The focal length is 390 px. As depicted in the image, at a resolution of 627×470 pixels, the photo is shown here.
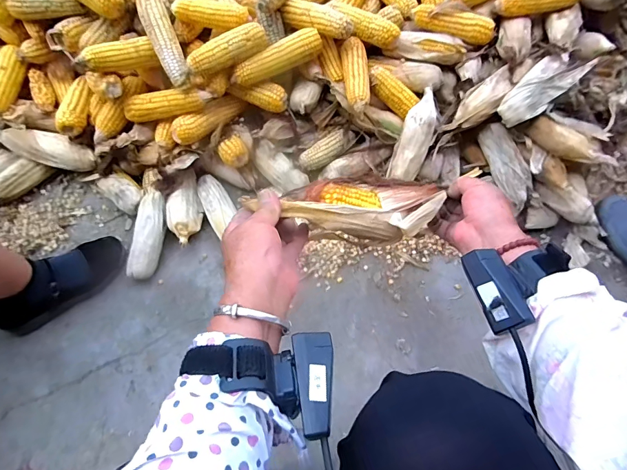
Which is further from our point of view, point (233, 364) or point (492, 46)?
point (492, 46)

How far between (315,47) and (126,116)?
40.1 centimetres

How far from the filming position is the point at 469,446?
24.4cm

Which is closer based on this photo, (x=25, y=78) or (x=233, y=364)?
(x=233, y=364)

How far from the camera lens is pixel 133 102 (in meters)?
0.757

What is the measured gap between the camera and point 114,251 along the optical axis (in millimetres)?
766

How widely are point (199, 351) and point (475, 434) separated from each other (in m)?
0.188

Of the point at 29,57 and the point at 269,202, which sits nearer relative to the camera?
the point at 269,202

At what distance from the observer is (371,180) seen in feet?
1.382

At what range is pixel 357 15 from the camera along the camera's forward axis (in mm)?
746

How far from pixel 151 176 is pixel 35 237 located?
263mm

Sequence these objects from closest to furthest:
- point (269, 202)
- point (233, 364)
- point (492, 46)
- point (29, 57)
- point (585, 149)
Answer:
point (233, 364) < point (269, 202) < point (585, 149) < point (492, 46) < point (29, 57)

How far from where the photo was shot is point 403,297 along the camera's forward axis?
0.764 meters

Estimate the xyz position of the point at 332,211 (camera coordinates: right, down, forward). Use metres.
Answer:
(0.019, -0.023, 0.389)

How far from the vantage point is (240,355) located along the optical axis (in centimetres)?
25.2

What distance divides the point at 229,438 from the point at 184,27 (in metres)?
0.772

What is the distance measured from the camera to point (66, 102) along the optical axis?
78.2 cm

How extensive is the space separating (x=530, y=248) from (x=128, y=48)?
74.4 centimetres

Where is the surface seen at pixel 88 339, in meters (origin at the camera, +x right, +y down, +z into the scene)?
(-0.412, 0.191, 0.708)

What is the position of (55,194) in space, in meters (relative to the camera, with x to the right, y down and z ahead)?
(-0.569, -0.089, 0.853)

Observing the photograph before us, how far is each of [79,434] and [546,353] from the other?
27.59 inches

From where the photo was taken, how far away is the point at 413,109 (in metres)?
0.753

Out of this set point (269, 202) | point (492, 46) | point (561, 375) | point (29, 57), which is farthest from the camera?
point (29, 57)
